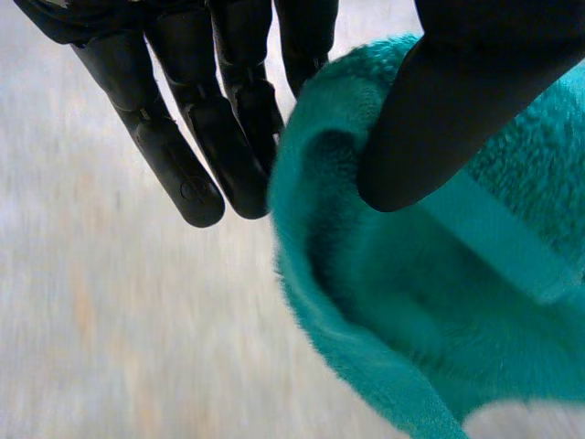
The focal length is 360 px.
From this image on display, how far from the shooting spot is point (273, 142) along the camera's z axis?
0.447 ft

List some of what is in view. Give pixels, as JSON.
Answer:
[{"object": "green towel", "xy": [430, 302]}]
